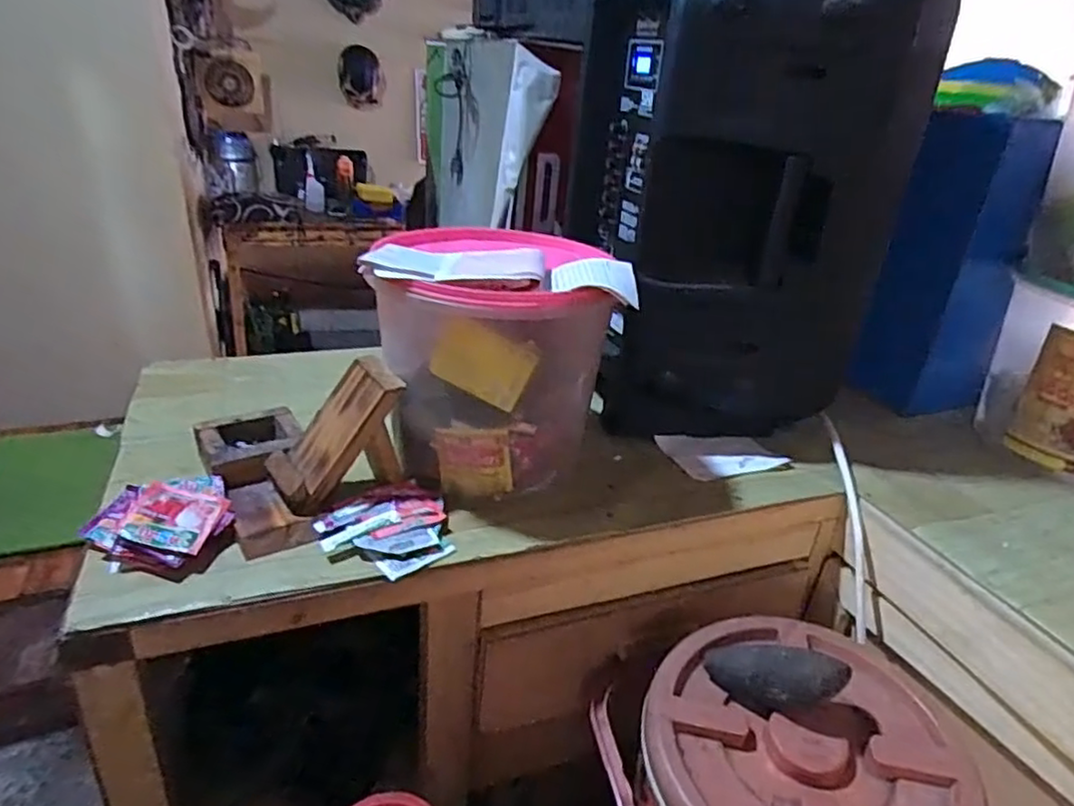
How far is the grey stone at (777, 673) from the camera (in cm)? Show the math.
Opposite edges: (703, 668), (851, 668)
Real span ≈ 13.4 cm
Span in the image = 851 - 703 = 148 px
Focal length ≈ 670 px
Distance from the camera = focal length × real span / span in the image = 670 × 13.4 / 148 = 60.7 cm
